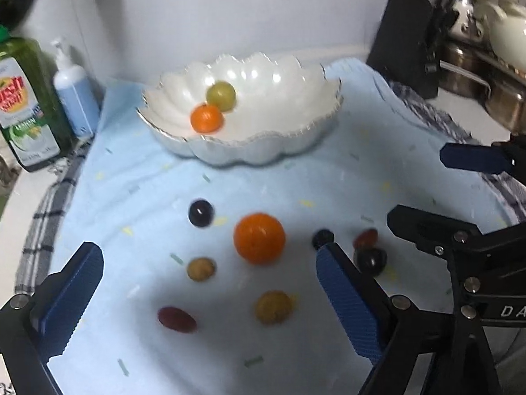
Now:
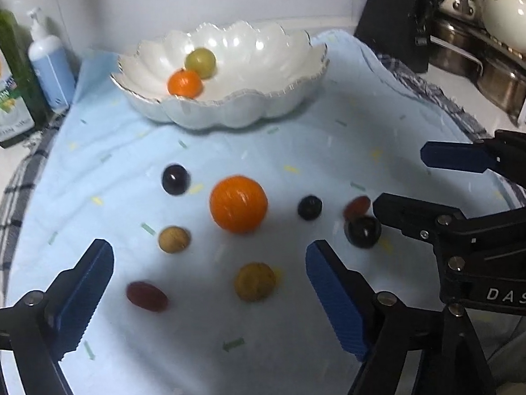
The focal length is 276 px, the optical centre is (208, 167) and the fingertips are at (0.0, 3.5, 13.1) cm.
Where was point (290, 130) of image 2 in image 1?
[306, 165]
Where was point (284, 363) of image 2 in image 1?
[298, 378]
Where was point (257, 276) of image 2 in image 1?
[276, 303]
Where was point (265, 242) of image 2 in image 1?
[282, 272]
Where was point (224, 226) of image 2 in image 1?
[246, 258]
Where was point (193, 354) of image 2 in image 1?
[218, 370]
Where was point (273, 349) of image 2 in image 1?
[289, 366]
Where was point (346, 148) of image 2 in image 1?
[358, 181]
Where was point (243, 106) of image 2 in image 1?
[264, 147]
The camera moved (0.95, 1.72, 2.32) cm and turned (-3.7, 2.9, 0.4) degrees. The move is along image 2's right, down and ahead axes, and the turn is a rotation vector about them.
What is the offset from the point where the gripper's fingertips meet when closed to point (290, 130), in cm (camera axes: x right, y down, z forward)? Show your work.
Same point in image 1: (306, 165)
Lens distortion: too large to triangulate
Depth by eye: about 30.1 cm
Right of the camera: about 9.3 cm
Down from the camera: about -4.3 cm
Offset = (right, down, depth) - fingertips = (9.3, -4.3, 30.1) - (0.0, 3.5, 13.1) = (9.3, -7.8, 17.0) cm
Between the fingers? no
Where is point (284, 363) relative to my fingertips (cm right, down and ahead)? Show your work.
Same point in image 1: (298, 378)
Lens distortion: too large to triangulate
Depth by eye: about 13.6 cm
Right of the camera: about 4.8 cm
Down from the camera: about 12.3 cm
Offset = (right, down, depth) - fingertips = (4.8, 12.3, 13.6) - (0.0, 3.5, 13.1) = (4.8, 8.8, 0.5) cm
Between the fingers? no
